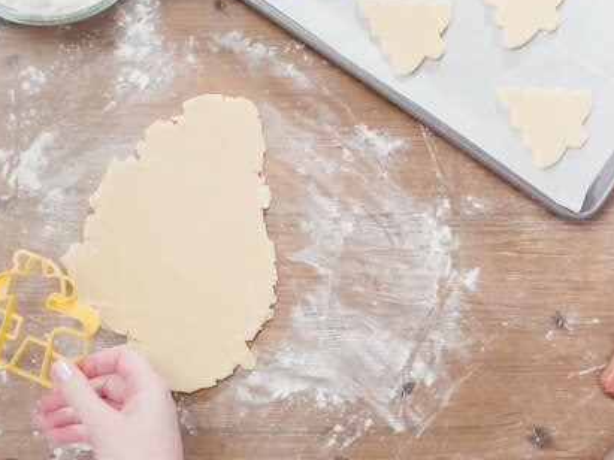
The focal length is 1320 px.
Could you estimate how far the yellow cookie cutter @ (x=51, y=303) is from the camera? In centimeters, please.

102

